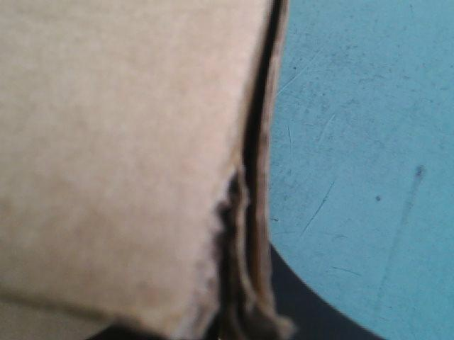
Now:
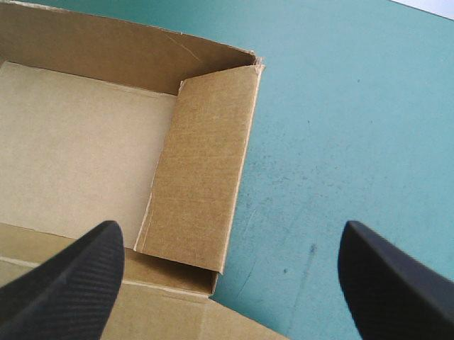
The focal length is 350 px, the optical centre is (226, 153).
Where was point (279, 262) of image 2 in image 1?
[370, 186]
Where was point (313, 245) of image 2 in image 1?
[420, 166]
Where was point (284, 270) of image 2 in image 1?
[377, 198]
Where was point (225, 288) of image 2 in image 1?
[290, 215]
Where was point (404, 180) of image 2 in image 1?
out of view
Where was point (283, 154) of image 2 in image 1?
[375, 45]
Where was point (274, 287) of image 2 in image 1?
[361, 220]
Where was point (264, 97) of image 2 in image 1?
out of view
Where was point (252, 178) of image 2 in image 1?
[331, 74]
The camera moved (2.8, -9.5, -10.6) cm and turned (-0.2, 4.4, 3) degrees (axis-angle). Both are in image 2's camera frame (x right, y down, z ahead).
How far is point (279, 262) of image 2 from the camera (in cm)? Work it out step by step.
Match in image 1: (370, 186)
Lens distortion: small
Corrected for the turn = (370, 186) rotated by (0.2, -4.4, -3) degrees = (341, 177)
Disparity in y = 177 − 262 = -85 px
Pixels from centre = 177 − 153 = 24 px
Depth = (focal length × move down − pixels from centre × move ahead) ÷ disparity = (350 × (-9.5) − 24 × (-10.6)) ÷ (-85) = (-3325 − (-254.4)) ÷ (-85) = -3070.6 ÷ (-85) = 36.1 cm
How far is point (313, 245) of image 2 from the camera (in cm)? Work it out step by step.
Match in image 1: (420, 166)
Lens distortion: small
Corrected for the turn = (420, 166) rotated by (0.2, -4.4, -3) degrees = (387, 155)
Disparity in y = 155 − 245 = -90 px
Pixels from centre = 155 − 153 = 2 px
Depth = (focal length × move down − pixels from centre × move ahead) ÷ disparity = (350 × (-9.5) − 2 × (-10.6)) ÷ (-90) = (-3325 − (-21.2)) ÷ (-90) = -3303.8 ÷ (-90) = 36.7 cm
